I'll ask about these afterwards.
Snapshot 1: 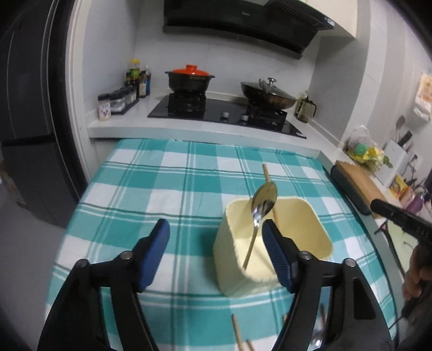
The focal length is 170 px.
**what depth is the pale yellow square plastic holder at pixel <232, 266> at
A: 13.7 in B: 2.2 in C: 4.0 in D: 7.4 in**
D

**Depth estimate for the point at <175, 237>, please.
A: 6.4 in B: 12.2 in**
B

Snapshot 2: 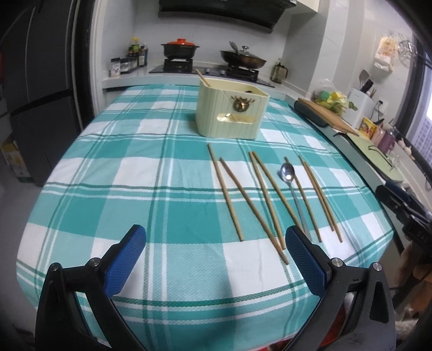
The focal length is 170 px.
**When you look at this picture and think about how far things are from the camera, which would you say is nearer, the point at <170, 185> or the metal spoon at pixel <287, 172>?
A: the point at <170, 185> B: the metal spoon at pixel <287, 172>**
A

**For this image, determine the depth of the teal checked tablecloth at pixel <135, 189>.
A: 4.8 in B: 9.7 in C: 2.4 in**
B

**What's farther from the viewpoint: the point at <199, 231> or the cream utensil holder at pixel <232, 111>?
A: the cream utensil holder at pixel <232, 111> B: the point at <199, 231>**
A

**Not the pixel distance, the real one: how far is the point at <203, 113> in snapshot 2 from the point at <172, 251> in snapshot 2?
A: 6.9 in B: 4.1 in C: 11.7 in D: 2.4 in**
C

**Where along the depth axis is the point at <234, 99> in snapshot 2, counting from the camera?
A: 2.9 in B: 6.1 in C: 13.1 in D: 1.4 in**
C

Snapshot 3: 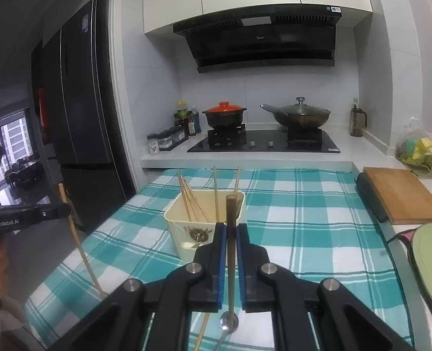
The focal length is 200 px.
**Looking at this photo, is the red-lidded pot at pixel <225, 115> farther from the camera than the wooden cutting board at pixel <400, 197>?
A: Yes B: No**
A

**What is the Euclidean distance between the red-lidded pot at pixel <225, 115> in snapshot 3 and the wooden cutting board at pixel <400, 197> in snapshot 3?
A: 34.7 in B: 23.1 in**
A

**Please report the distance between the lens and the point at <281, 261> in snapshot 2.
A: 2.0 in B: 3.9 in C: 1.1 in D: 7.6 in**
D

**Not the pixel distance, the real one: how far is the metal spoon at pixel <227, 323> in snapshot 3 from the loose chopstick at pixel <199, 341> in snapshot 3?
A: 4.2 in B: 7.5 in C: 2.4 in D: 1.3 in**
C

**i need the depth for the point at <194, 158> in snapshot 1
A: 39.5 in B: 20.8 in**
B

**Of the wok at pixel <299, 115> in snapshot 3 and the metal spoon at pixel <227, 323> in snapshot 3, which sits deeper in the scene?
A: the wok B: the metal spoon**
A

